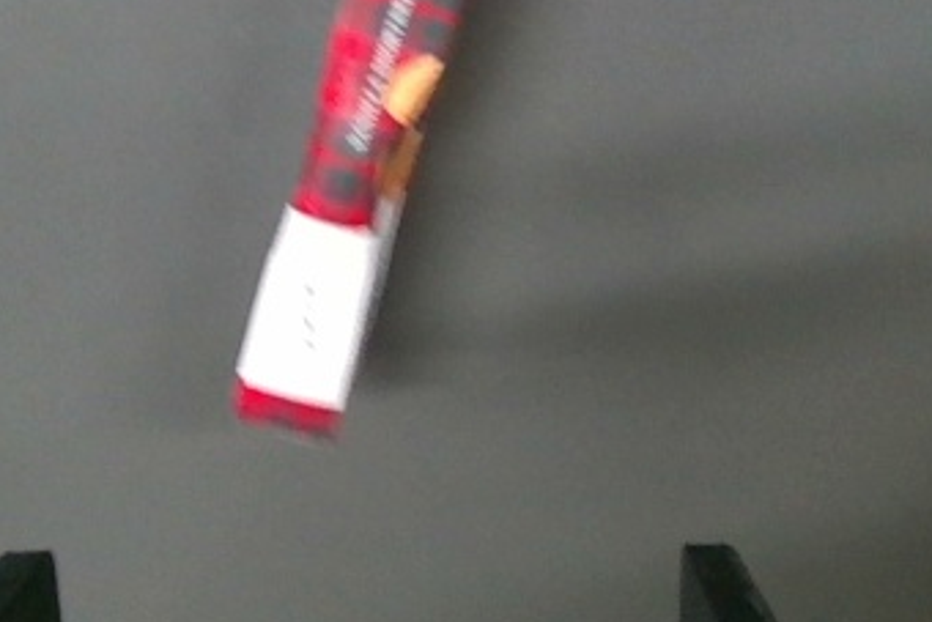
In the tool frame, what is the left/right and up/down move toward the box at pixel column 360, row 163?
left 1.6 cm, up 3.3 cm
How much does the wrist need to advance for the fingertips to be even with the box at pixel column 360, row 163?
approximately 23.2 cm
